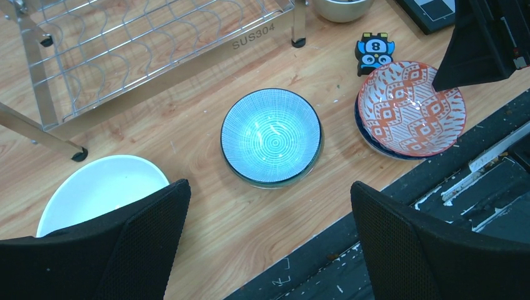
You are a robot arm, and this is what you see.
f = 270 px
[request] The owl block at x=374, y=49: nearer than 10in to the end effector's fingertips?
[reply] no
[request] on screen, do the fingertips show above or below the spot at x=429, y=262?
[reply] above
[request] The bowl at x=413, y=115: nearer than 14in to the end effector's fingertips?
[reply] yes
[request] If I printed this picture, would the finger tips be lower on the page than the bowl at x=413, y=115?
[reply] yes
